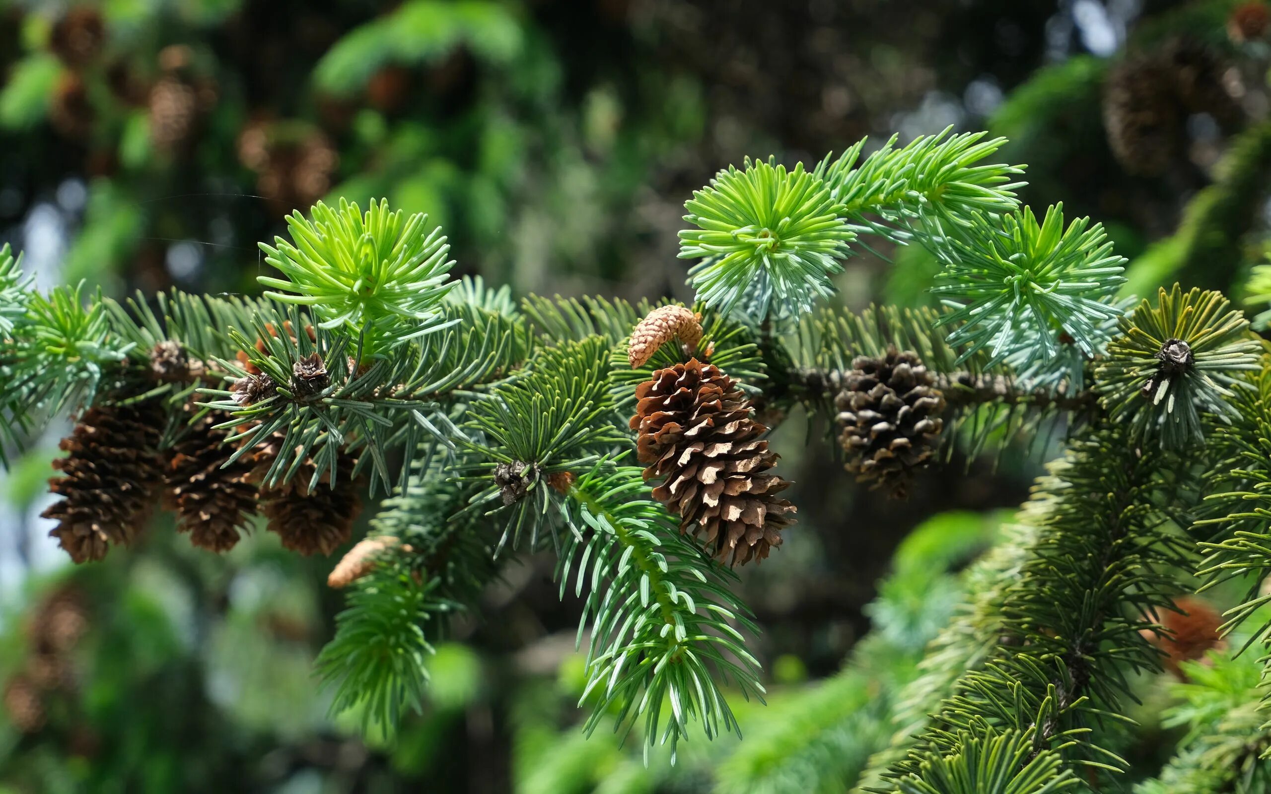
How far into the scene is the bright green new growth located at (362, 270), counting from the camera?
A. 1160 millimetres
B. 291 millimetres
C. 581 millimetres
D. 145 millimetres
B.
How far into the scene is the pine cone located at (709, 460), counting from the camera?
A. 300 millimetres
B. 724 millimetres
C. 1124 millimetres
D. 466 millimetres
A.
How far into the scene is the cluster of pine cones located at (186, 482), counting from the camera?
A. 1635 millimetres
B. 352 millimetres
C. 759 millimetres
B.
